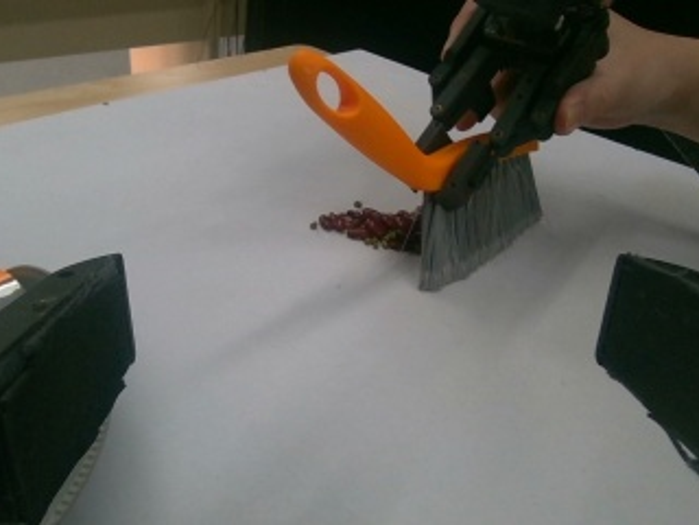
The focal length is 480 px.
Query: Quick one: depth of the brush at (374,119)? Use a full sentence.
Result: The distance between the lens and the brush at (374,119) is 23.4 centimeters.
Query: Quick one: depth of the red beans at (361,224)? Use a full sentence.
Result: The distance between the lens and the red beans at (361,224) is 32.2 centimeters.
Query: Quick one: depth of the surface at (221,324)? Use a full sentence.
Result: The distance between the lens and the surface at (221,324) is 23.1 centimeters.
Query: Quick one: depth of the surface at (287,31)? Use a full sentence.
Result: The distance between the lens and the surface at (287,31) is 135.7 centimeters.
